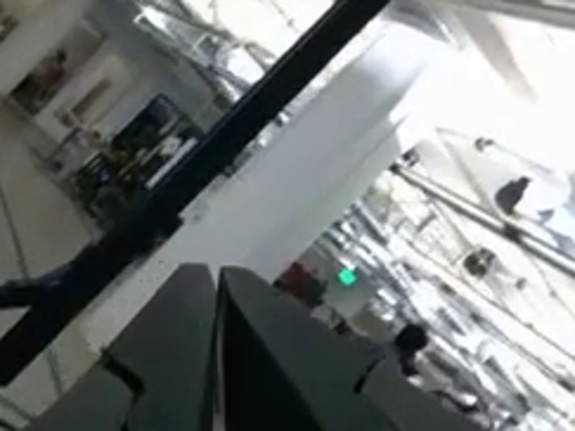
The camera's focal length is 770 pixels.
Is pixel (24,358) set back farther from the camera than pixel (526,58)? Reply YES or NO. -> NO
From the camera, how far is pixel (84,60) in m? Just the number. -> 4.86
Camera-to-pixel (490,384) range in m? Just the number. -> 5.15
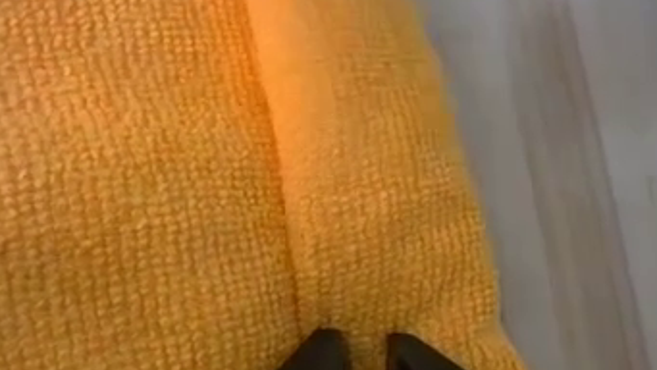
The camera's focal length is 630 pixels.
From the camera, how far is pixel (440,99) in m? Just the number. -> 0.12
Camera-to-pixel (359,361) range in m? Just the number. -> 0.10
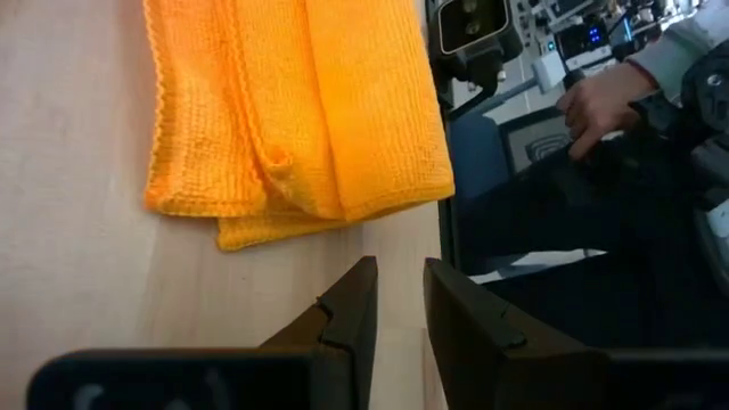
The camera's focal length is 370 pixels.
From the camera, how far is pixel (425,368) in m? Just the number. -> 0.14
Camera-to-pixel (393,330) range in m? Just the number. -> 0.13
